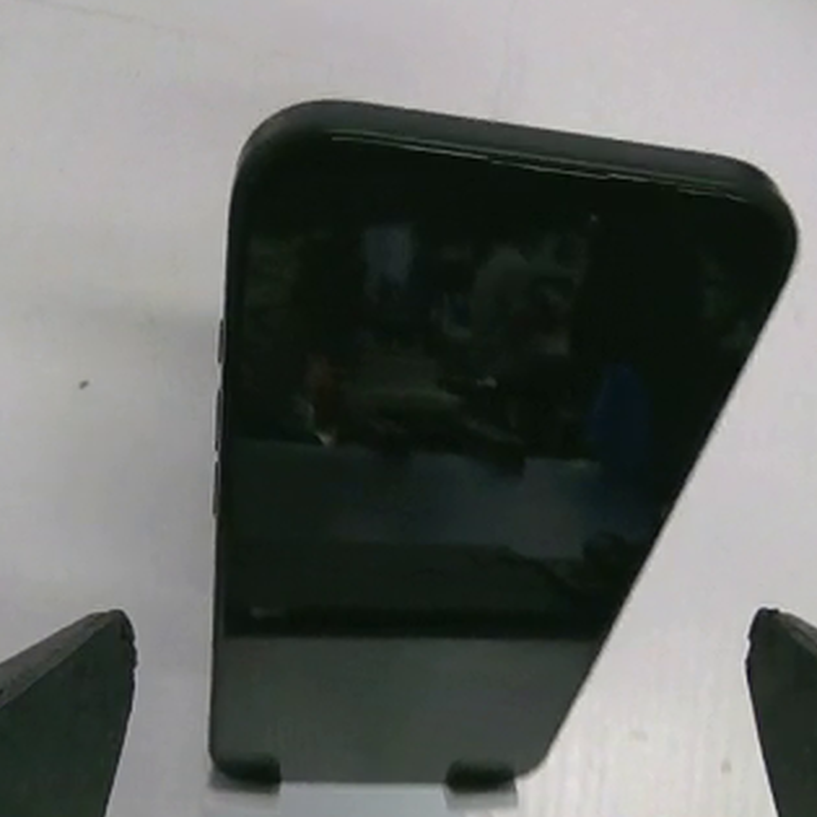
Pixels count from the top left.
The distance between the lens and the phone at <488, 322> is 13.2 cm.
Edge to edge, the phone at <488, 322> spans 7.0 cm.
